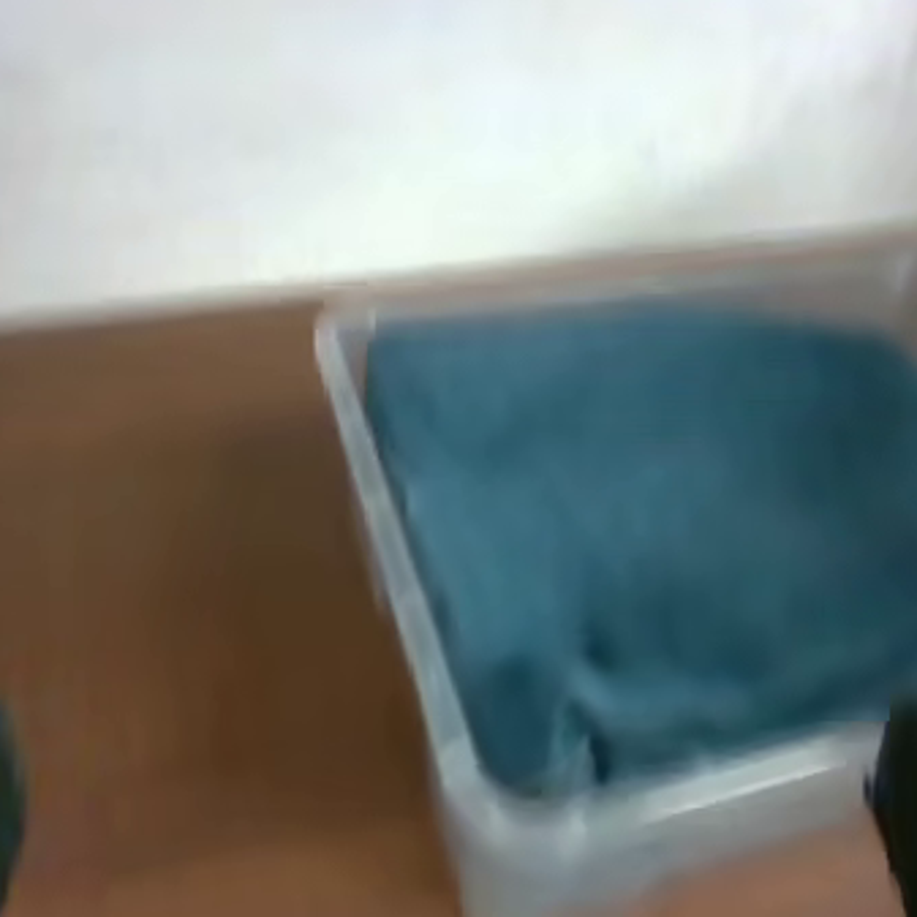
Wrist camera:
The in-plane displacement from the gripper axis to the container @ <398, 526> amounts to 0.9 inches left and 4.2 inches down.
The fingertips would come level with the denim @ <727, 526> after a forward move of 9.3 inches.
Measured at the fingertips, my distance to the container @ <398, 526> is 9.3 inches.
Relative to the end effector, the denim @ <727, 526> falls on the right.
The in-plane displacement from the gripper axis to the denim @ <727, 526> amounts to 4.3 inches right and 4.8 inches down.
